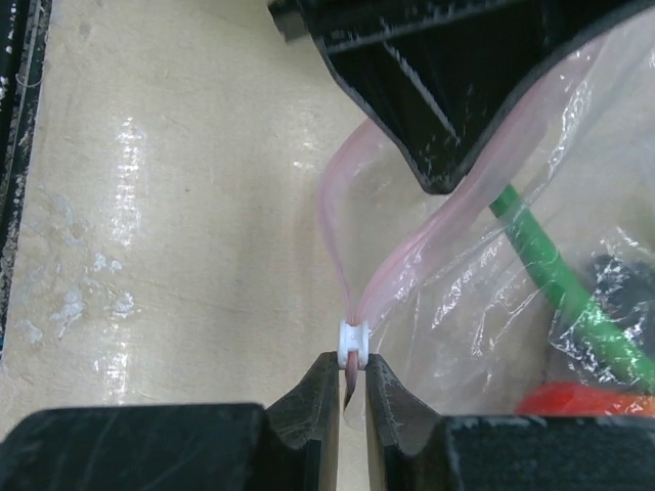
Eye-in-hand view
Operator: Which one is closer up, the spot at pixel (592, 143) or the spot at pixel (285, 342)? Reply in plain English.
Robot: Looking at the spot at pixel (592, 143) and the spot at pixel (285, 342), the camera sits closer to the spot at pixel (285, 342).
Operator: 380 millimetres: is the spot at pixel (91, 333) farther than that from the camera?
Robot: No.
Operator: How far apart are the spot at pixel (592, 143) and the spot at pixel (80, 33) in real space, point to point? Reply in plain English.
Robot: The spot at pixel (592, 143) and the spot at pixel (80, 33) are 320 millimetres apart.
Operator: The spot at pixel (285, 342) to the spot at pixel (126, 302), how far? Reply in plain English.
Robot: The spot at pixel (285, 342) and the spot at pixel (126, 302) are 83 millimetres apart.
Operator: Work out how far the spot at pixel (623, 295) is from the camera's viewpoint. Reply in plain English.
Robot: The camera depth at the spot at pixel (623, 295) is 256 millimetres.
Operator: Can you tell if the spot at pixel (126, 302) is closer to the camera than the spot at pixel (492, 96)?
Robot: No.
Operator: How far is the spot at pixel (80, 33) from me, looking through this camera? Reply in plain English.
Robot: Measured from the camera, the spot at pixel (80, 33) is 258 millimetres away.
